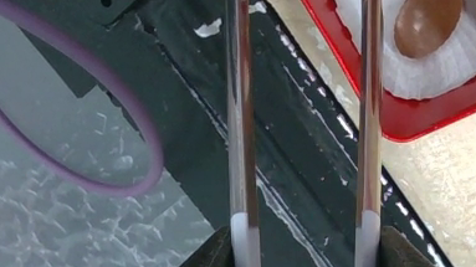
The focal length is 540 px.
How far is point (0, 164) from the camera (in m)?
0.353
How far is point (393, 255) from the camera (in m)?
0.117
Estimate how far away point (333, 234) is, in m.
0.314
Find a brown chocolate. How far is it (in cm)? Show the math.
Pixel: (429, 16)
Edges: (401, 5), (453, 31)
Apparent span = √((453 - 401)² + (31 - 5)²) = 58 px
Actual span ≈ 2.4 cm
Distance = focal length · actual span / apparent span = 540 · 2.4 / 58 = 22.3 cm
